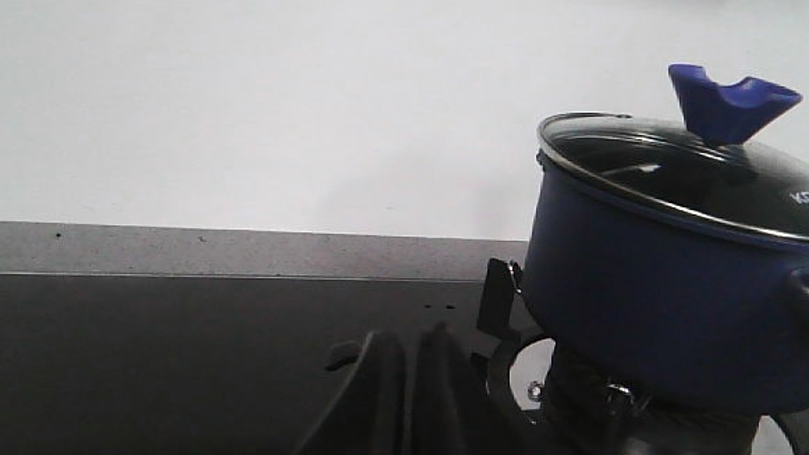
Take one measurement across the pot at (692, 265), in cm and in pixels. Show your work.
Actual size ≈ 14.4 cm
Edge pixels: (682, 403), (708, 77)
Apparent size = √((708 - 682)² + (403 - 77)²) = 327 px
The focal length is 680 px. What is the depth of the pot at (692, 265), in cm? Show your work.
Depth = focal length × actual size / apparent size = 680 × 14.4 / 327 = 29.9 cm
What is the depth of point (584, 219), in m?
0.309
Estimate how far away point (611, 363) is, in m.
0.306
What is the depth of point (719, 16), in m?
0.622
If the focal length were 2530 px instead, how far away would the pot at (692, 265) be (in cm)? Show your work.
Depth = focal length × actual size / apparent size = 2530 × 14.4 / 327 = 111.4 cm
